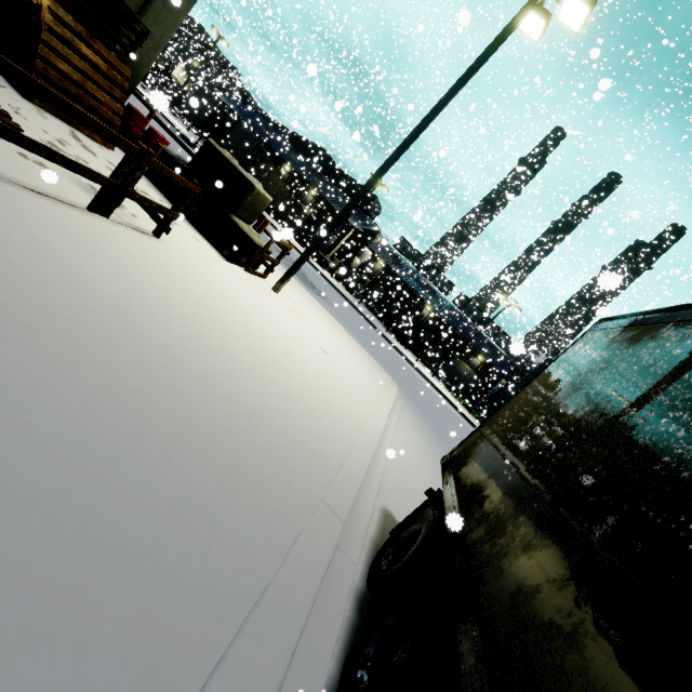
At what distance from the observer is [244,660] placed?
1.87 metres

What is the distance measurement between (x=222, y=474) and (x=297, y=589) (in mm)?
1032

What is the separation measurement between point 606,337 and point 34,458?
5.08 metres

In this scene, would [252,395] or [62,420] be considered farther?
[252,395]

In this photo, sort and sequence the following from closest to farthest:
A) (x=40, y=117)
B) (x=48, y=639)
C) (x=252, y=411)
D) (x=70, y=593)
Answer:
(x=48, y=639) < (x=70, y=593) < (x=252, y=411) < (x=40, y=117)

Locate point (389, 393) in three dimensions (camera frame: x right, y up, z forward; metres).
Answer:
(1.38, -1.48, 10.88)

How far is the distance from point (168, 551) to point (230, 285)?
571 cm

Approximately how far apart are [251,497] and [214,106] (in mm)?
36376

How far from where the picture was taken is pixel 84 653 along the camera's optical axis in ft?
4.80

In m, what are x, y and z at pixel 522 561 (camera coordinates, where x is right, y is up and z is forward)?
(1.04, -1.27, 2.04)

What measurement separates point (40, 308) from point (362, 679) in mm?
3655

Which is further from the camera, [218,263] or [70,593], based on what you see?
[218,263]

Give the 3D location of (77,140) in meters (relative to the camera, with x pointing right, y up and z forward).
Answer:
(-5.72, 4.38, 7.36)

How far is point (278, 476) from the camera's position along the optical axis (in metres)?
3.39

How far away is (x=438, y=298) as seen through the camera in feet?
148

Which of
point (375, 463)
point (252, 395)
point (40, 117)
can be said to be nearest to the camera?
point (252, 395)

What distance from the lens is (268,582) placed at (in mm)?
2387

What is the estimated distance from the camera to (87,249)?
12.9 feet

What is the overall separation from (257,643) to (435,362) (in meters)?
41.2

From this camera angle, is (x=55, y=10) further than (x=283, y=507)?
Yes

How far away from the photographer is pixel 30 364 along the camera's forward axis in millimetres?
2305

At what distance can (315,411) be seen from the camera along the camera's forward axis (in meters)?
5.29

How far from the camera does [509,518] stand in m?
2.51
